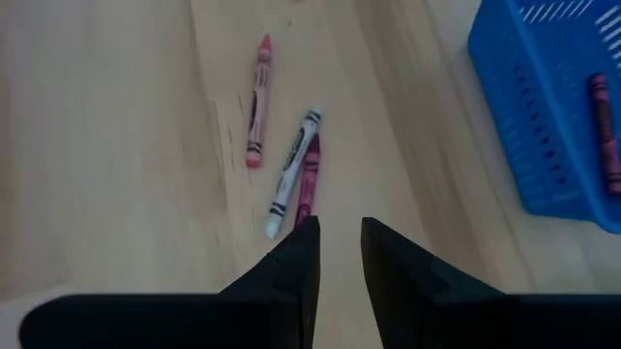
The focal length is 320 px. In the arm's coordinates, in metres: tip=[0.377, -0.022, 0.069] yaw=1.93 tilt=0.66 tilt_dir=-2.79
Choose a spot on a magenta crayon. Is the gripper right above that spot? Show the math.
Magenta crayon: at (604, 131)
Where the gripper would land: (330, 247)
Gap right in the picture ~ 0.170 m
Gap up in the picture ~ 0.070 m
Picture right, in the arm's axes = (cos(yaw), sin(yaw)) = (cos(1.93), sin(1.93)) = (-0.352, 0.936)
Picture up, in the arm's axes = (-sin(yaw), cos(yaw)) = (-0.936, -0.352)
Move = gap right * picture right + gap up * picture up = 0.170 * (-0.352, 0.936) + 0.070 * (-0.936, -0.352) = (-0.125, 0.134) m
New position = tip + move = (0.377, -0.022) + (-0.125, 0.134) = (0.252, 0.112) m
Length of the move = sqrt((-0.125)**2 + 0.134**2) = 0.183 m
Lined up (within 0.02 m)? 0.183 >= 0.02, so no
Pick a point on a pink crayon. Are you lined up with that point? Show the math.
Pink crayon: at (257, 101)
Where the gripper would land: (330, 247)
Gap right in the picture ~ -0.045 m
Gap up in the picture ~ 0.087 m
Picture right, in the arm's axes = (cos(yaw), sin(yaw)) = (cos(1.93), sin(1.93)) = (-0.352, 0.936)
Picture up, in the arm's axes = (-sin(yaw), cos(yaw)) = (-0.936, -0.352)
Move = gap right * picture right + gap up * picture up = -0.045 * (-0.352, 0.936) + 0.087 * (-0.936, -0.352) = (-0.066, -0.073) m
New position = tip + move = (0.377, -0.022) + (-0.066, -0.073) = (0.311, -0.095) m
Length of the move = sqrt((-0.066)**2 + (-0.073)**2) = 0.098 m
Lined up (within 0.02 m)? 0.098 >= 0.02, so no
